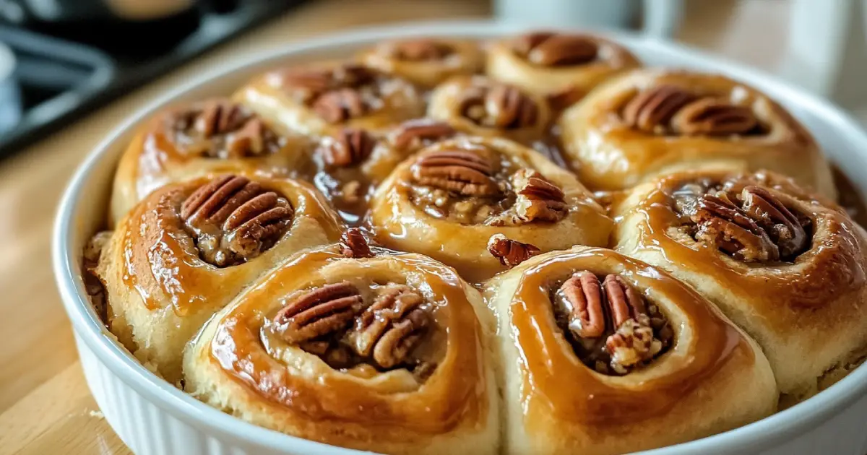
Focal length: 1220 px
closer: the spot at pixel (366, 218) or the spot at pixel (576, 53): the spot at pixel (366, 218)
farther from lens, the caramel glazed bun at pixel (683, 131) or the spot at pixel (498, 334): the caramel glazed bun at pixel (683, 131)
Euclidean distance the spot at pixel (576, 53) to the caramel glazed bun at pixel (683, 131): 0.066 meters
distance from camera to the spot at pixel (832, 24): 0.479 meters
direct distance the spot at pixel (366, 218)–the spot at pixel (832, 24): 0.231 meters
